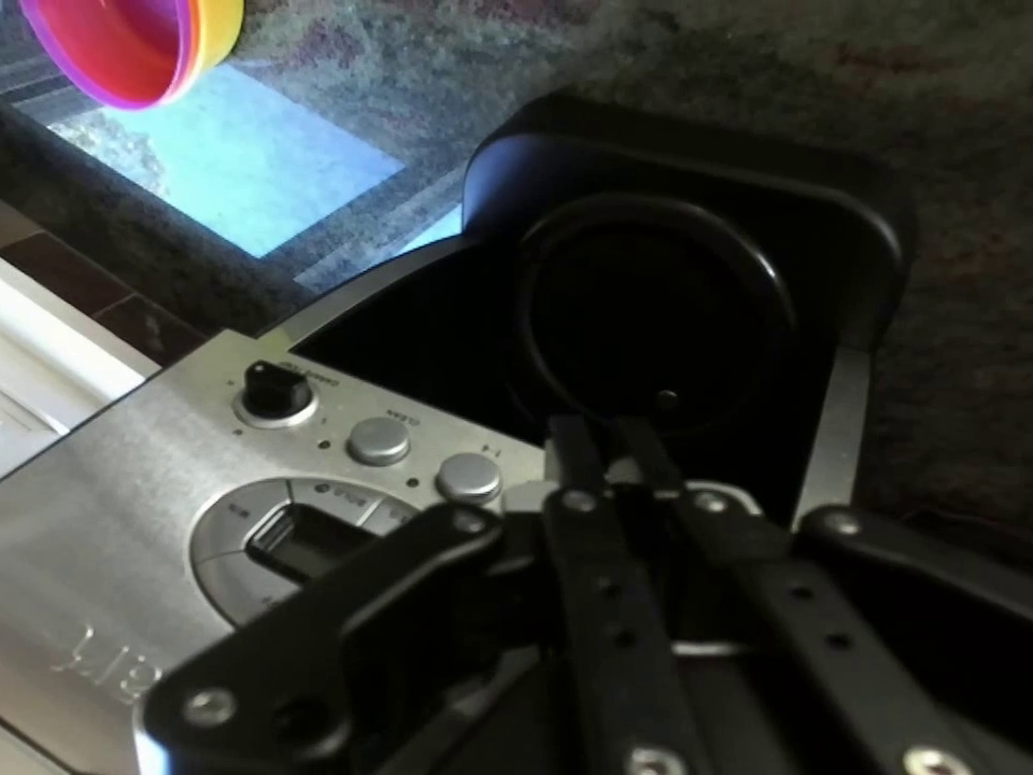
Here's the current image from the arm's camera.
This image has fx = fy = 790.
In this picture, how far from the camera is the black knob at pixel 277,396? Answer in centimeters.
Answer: 19
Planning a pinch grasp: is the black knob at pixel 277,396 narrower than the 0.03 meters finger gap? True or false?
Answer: True
